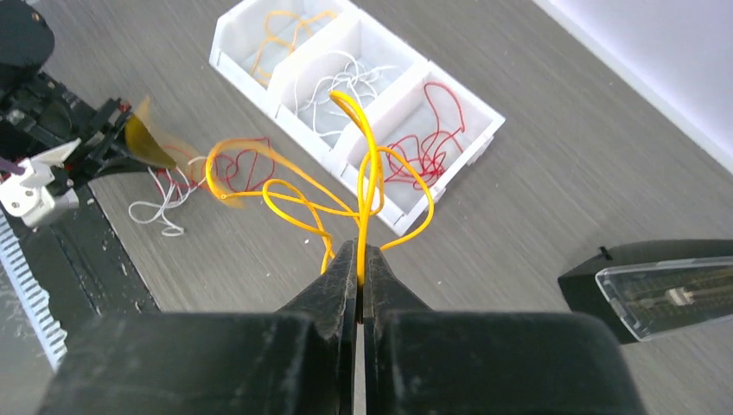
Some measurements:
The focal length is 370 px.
In this picture, how far from the camera is the spot at (177, 264) in metres?
~0.468 metres
In this picture, how far from the camera is the spot at (308, 300) in metres?
~0.087 metres
In this picture, how far from the camera is the spot at (226, 168) in metres?
~0.506 metres
